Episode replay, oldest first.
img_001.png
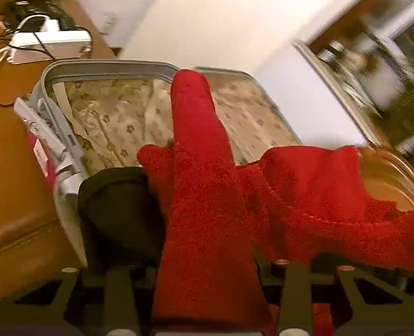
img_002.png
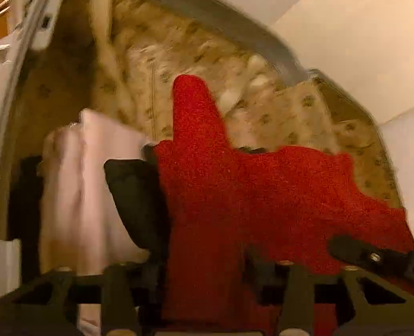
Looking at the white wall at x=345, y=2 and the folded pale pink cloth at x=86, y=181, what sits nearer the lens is the folded pale pink cloth.
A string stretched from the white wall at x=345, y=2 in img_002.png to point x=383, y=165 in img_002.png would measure 582 mm.
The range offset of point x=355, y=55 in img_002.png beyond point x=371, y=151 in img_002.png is 263 mm.
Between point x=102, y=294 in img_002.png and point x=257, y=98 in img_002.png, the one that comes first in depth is point x=102, y=294 in img_002.png.
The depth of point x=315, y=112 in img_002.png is 352 mm.
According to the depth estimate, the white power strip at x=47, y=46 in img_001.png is 522 mm from the camera.
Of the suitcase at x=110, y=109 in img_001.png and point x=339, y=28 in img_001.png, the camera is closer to the suitcase at x=110, y=109 in img_001.png.
